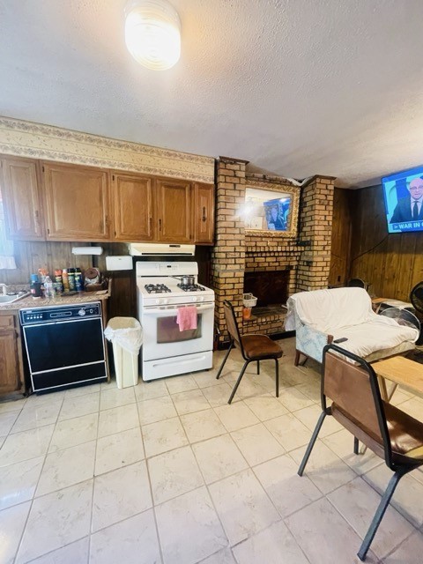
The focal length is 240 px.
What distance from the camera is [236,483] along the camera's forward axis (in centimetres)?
145

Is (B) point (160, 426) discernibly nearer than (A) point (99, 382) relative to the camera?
Yes

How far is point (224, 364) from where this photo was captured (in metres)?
2.73

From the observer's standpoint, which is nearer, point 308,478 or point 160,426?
point 308,478

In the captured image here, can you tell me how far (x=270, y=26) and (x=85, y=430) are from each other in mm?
2855

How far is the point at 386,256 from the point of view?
3.96m

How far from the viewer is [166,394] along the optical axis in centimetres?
231

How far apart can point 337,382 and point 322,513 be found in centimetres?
73

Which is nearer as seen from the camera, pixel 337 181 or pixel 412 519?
pixel 412 519

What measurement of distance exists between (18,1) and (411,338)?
3905 mm

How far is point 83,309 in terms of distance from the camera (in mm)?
2256

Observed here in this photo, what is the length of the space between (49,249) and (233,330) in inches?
87.2

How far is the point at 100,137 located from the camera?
8.02ft

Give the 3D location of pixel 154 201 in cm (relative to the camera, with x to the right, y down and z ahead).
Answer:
(-66, -93, 272)

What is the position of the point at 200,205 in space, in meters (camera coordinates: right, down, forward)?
(-0.14, -0.95, 2.95)

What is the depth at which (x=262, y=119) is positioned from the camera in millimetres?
2049

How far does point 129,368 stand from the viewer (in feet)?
7.86

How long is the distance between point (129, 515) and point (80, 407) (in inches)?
44.3

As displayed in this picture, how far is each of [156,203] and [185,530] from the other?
2.71 metres

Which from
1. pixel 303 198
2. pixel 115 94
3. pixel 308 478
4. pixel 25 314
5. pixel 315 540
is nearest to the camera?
pixel 315 540

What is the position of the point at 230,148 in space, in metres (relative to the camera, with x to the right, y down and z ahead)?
(0.21, -1.50, 2.65)

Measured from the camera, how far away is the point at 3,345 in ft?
6.79

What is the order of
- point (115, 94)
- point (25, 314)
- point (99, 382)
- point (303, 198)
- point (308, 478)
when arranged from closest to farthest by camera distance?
point (308, 478) → point (115, 94) → point (25, 314) → point (99, 382) → point (303, 198)
